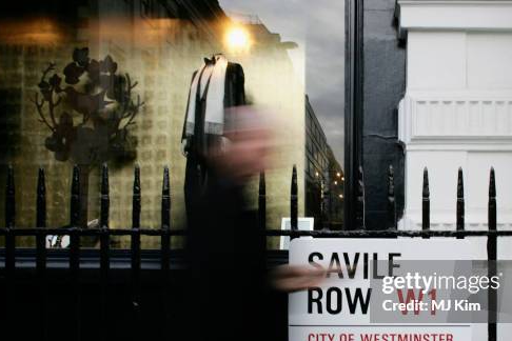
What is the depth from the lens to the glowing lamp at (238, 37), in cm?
534.4
